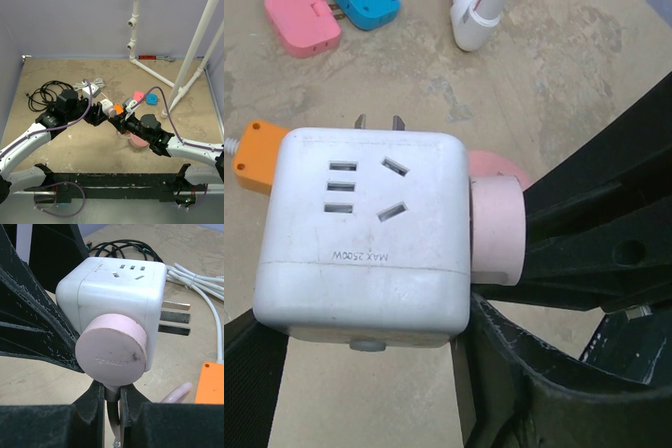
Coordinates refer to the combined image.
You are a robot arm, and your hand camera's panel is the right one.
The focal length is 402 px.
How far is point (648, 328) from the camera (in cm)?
40.3
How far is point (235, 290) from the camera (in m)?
0.31
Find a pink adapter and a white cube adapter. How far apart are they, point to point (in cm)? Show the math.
Pink adapter: pixel (302, 23), depth ≈ 36.7 cm
White cube adapter: pixel (363, 233), depth ≈ 10.4 cm
Offset across the image ≈ 20.4 cm
Depth offset = 36.7 - 10.4 = 26.3 cm
Straight-line distance = √(offset across the image² + depth offset²) = √(20.4² + 26.3²) = 33.3 cm
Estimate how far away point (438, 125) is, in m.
0.40
